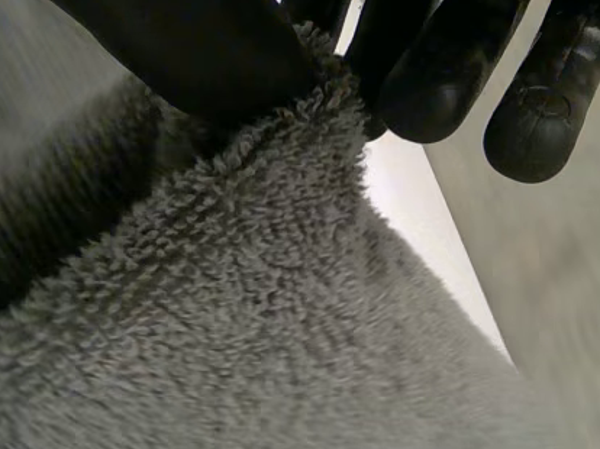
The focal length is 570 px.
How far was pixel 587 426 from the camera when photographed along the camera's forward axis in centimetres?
57.8

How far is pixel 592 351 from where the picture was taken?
0.58 meters

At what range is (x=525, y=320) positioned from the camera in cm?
62.9

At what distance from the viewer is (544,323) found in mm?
616

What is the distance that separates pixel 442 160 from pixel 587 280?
0.23 meters

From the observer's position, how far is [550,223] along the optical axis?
625 millimetres

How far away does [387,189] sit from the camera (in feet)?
1.84

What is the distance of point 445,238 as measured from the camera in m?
0.64

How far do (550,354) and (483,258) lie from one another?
0.420 ft

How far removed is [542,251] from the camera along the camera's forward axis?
24.65 inches

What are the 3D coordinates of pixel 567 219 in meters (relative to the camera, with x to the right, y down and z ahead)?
(0.298, -0.005, 0.615)

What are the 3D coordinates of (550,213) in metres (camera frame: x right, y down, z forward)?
(0.283, -0.012, 0.627)

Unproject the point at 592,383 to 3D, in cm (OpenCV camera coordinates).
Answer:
(30.4, 16.5, 58.0)

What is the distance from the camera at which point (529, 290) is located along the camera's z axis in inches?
24.81
